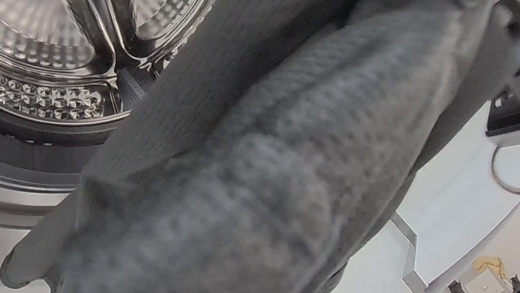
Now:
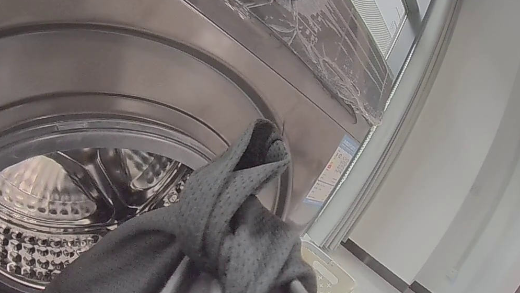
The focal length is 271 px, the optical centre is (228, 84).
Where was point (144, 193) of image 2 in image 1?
[151, 43]
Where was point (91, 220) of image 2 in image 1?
[86, 69]
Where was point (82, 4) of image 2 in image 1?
out of view
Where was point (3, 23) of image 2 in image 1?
out of view
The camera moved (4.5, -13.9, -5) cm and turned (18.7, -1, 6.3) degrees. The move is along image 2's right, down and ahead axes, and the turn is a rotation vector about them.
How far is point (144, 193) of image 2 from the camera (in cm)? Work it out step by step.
In image 1: (151, 43)
Lens distortion: too large to triangulate
Depth ~ 58.2 cm
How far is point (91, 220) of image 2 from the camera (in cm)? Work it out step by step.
In image 1: (86, 69)
Lens distortion: too large to triangulate
Depth ~ 51.2 cm
